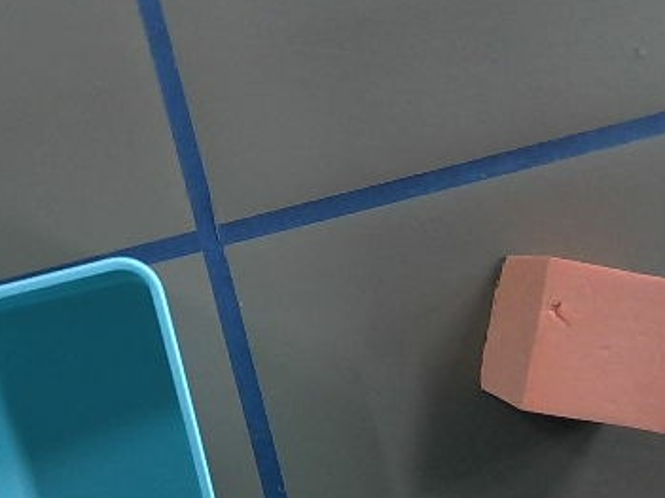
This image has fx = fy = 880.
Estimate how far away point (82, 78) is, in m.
0.390
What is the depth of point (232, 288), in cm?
39.6
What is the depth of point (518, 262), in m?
0.372
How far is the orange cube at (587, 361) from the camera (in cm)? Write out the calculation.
True span: about 5.9 cm
Opposite edges: (577, 417), (604, 268)
Span in pixels = sqrt((604 - 577)^2 + (417 - 268)^2) = 151 px
Distance from the camera = focal length * true span / span in pixels = 880 * 5.9 / 151 = 34.4 cm
